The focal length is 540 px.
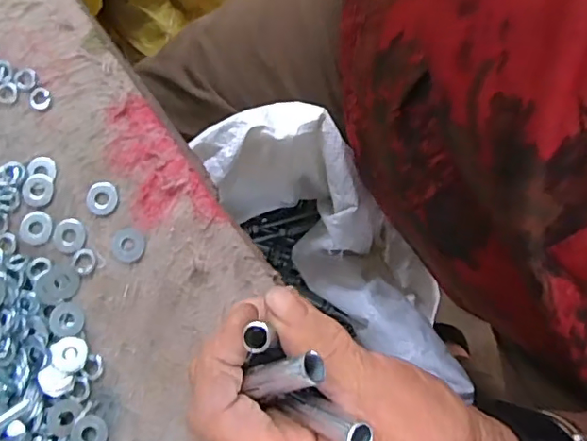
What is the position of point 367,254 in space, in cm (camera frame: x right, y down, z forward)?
(6.9, 3.1, 52.4)

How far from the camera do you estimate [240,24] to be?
1.471 ft

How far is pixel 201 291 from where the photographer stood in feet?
0.988

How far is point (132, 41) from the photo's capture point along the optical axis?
0.750 metres

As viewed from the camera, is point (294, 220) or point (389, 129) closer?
point (389, 129)

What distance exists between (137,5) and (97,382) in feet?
2.003

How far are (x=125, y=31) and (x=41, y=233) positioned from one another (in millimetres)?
539

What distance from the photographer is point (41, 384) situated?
0.929 ft

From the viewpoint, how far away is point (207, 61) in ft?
1.501

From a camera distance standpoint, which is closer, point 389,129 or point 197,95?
point 389,129

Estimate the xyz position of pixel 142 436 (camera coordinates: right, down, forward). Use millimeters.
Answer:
(-79, 112, 285)

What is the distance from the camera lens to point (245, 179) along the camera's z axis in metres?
0.427

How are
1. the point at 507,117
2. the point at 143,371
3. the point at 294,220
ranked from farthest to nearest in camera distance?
1. the point at 294,220
2. the point at 143,371
3. the point at 507,117

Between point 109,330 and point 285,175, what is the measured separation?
0.667 feet

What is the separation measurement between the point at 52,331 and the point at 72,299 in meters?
0.019

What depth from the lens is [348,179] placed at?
1.366ft

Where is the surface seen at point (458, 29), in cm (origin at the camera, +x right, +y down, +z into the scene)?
(6.5, -7.6, 21.7)

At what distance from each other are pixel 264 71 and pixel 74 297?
0.241 meters

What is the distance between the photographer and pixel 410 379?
0.712ft

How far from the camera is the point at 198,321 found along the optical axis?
0.300 meters

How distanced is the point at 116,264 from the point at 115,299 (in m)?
0.019

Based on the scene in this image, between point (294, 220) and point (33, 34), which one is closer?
point (33, 34)

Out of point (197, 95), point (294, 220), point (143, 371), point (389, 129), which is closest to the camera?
point (143, 371)
